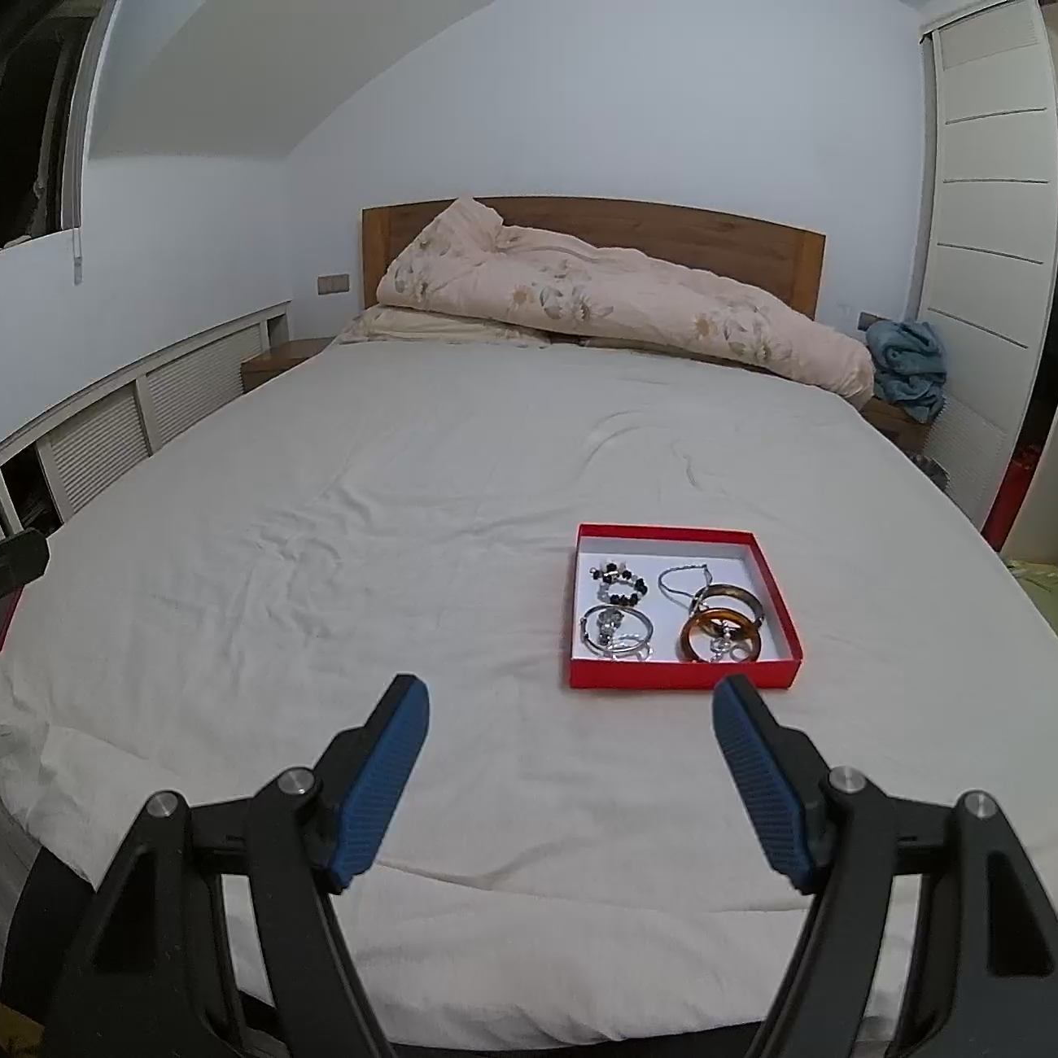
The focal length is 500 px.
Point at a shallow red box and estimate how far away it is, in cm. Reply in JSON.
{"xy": [649, 548], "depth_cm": 57.1}
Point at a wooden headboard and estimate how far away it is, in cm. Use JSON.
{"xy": [780, 259], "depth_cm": 156.4}
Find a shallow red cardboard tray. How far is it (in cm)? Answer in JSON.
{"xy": [589, 674], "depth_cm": 40.4}
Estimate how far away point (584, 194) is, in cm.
155.1
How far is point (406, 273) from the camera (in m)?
1.45
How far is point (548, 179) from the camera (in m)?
1.53
